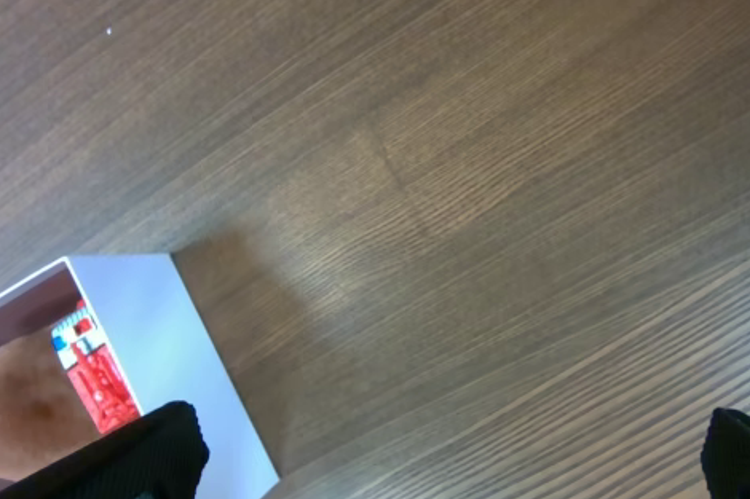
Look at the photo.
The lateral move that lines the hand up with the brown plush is 27.0 centimeters to the left.
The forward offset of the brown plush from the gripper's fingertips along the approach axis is 17.0 centimeters.
